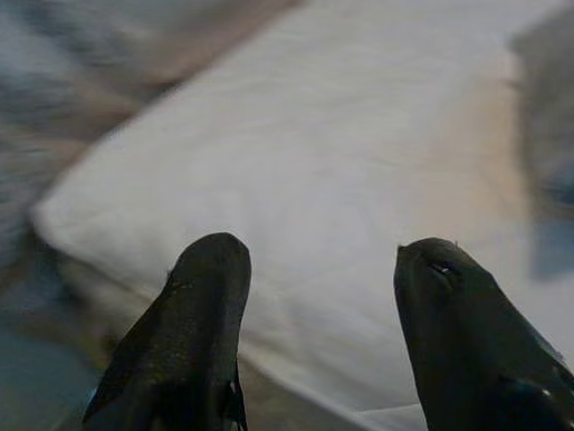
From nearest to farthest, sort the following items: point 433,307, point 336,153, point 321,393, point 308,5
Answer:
point 433,307, point 321,393, point 336,153, point 308,5

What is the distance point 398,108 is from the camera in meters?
0.466

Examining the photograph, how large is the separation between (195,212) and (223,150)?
91mm

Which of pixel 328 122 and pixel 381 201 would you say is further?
pixel 328 122

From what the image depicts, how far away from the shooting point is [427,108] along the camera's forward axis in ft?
1.490

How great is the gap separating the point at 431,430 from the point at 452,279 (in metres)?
0.027

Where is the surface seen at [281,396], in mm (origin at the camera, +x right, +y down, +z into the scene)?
(-3, 125, 315)

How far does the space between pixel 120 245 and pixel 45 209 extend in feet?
0.402

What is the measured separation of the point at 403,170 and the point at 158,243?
0.223 metres

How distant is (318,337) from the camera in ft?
1.017

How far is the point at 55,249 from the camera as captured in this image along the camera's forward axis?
0.443 metres

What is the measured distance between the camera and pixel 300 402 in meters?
0.305

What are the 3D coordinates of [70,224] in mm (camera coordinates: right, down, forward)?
(-214, 10, 455)

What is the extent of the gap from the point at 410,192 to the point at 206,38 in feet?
1.827

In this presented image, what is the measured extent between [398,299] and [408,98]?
16.06 inches

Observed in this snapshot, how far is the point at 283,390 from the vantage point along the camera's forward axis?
1.017 feet

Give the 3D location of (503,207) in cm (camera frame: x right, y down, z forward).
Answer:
(15.9, -0.6, 33.9)

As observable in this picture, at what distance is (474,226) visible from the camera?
0.333 meters

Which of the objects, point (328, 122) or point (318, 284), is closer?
point (318, 284)

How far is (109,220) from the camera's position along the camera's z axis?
444 millimetres

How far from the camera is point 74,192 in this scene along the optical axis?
0.490 meters

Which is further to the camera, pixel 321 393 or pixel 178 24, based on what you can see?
pixel 178 24

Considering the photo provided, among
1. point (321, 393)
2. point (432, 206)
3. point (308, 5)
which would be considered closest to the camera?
point (321, 393)
